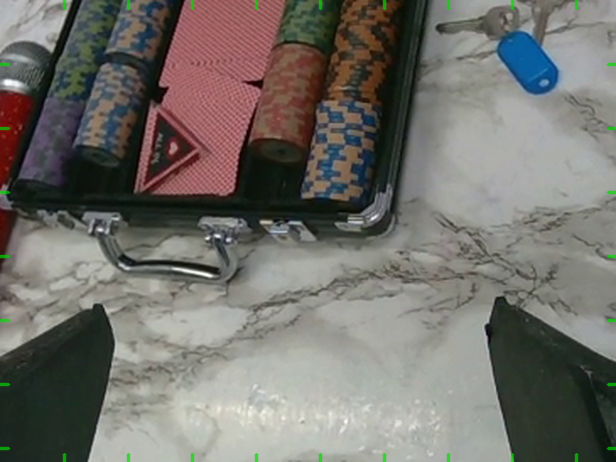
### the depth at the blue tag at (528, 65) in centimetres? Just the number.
40

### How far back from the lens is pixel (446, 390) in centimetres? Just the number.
35

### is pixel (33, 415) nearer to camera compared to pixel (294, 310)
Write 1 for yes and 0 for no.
1

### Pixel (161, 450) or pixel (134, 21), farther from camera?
pixel (134, 21)

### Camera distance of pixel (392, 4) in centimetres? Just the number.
41

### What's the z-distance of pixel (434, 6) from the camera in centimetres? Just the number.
44

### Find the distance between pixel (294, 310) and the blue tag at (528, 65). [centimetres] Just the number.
21

